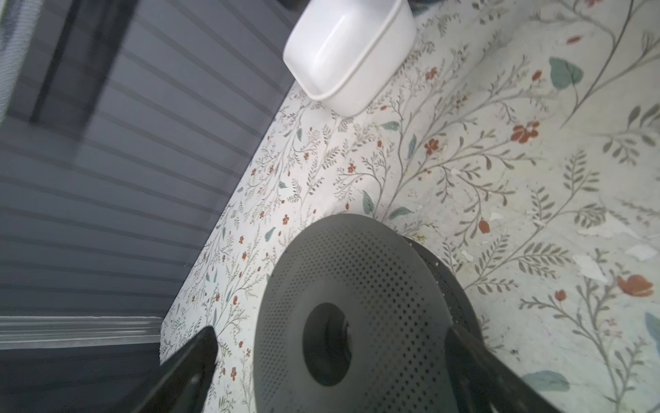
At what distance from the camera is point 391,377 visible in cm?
14.2

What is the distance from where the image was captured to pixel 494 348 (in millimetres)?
165

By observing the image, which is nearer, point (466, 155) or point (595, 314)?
point (595, 314)

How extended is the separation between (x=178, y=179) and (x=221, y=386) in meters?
0.41

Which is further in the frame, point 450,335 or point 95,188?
point 95,188

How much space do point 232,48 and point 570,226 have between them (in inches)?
22.55

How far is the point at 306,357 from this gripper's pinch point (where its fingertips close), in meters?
0.12

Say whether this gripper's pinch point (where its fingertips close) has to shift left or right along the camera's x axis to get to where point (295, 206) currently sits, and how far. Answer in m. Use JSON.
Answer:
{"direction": "left", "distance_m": 0.056}

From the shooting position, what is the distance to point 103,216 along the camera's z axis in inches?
19.60

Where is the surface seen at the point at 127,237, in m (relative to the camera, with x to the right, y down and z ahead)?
(-0.474, 0.066, 0.541)

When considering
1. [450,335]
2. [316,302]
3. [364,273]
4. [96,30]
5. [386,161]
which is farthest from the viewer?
[96,30]

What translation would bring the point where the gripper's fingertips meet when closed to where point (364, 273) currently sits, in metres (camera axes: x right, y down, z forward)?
(0.027, -0.003, 0.084)

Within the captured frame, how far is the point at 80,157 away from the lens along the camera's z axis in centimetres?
43.5

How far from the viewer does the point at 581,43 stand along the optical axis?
0.598 feet

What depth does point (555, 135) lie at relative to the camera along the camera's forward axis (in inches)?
6.94

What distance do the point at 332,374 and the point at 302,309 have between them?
0.174 ft

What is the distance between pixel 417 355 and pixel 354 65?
271 millimetres

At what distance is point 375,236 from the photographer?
18.1 centimetres

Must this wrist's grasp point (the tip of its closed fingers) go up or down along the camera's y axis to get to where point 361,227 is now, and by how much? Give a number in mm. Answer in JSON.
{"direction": "up", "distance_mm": 35}

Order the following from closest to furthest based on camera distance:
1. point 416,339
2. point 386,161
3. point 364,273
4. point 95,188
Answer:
point 416,339 → point 364,273 → point 386,161 → point 95,188

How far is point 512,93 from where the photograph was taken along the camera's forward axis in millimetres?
206

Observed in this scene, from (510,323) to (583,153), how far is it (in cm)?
12.3

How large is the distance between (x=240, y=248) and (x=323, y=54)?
389 mm

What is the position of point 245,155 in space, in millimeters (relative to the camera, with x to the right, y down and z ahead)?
(-216, -121, 588)

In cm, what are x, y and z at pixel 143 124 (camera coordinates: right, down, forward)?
(-37.1, -15.2, 45.8)

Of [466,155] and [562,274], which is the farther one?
[466,155]

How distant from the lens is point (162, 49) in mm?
421
